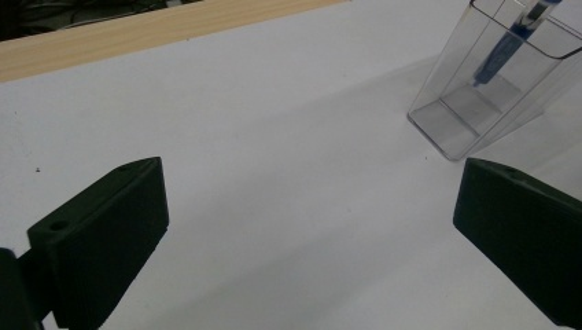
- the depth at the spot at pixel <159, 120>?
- Approx. 0.249 meters
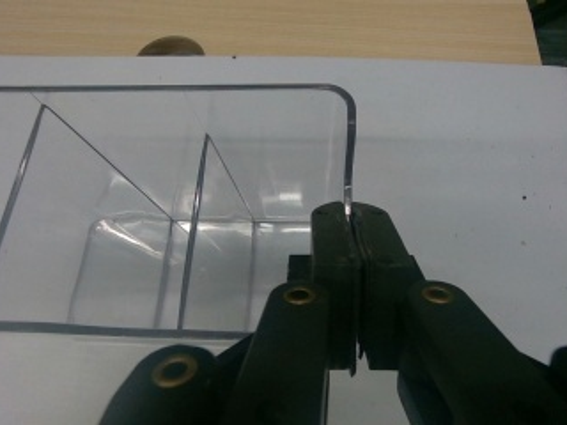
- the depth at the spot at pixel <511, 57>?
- Approx. 0.241 meters
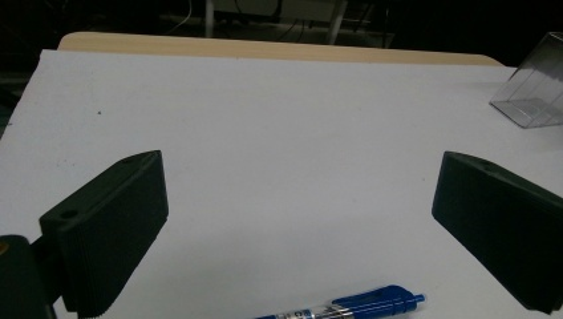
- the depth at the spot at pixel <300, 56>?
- Approx. 0.448 meters
